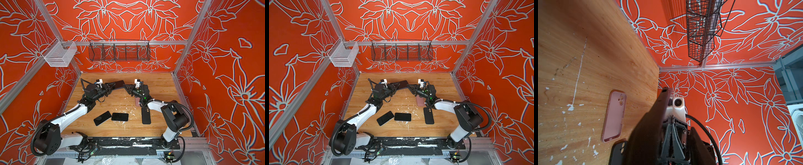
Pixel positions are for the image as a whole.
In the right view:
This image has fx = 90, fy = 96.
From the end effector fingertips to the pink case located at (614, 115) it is 32.2 centimeters.
